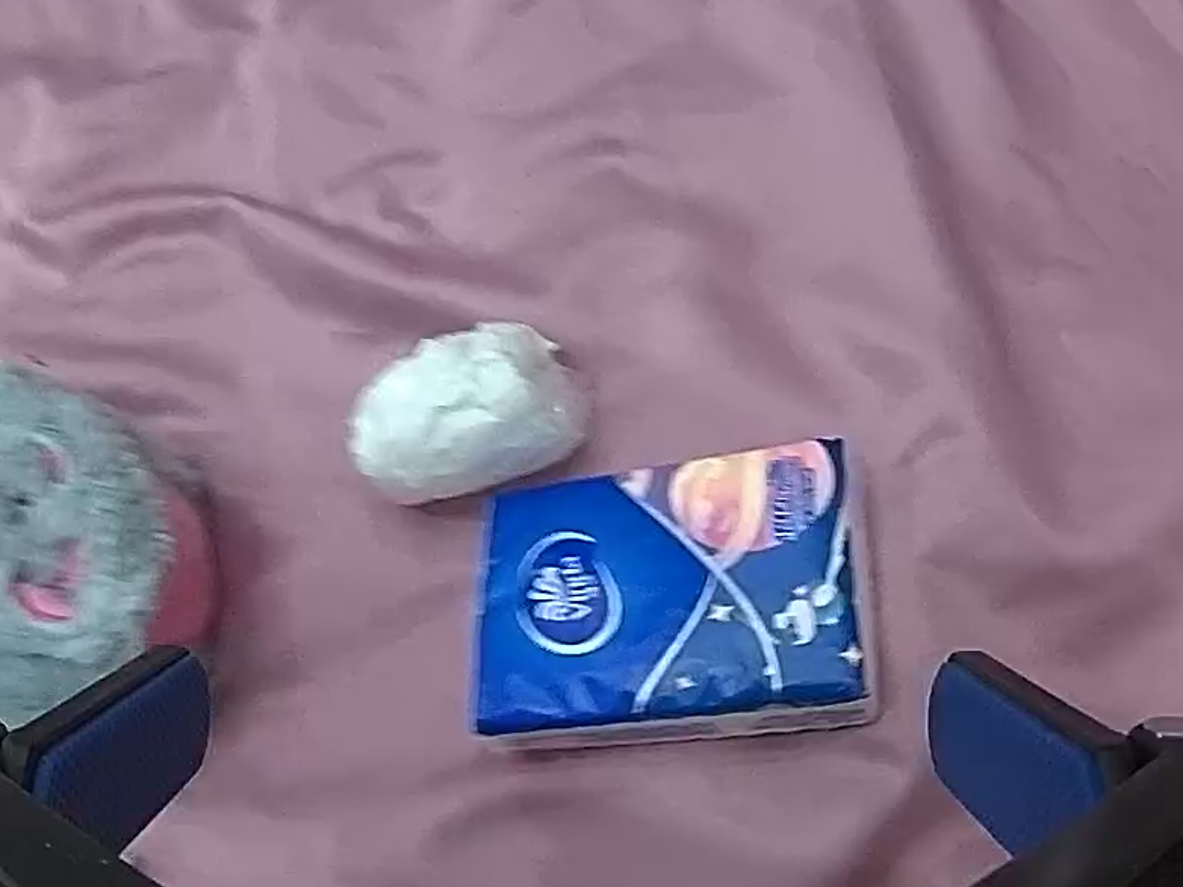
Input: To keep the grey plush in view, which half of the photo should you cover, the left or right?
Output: right
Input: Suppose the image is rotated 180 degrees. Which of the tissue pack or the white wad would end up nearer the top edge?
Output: the tissue pack
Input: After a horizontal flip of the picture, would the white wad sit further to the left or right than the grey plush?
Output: left
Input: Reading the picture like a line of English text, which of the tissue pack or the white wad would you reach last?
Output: the tissue pack
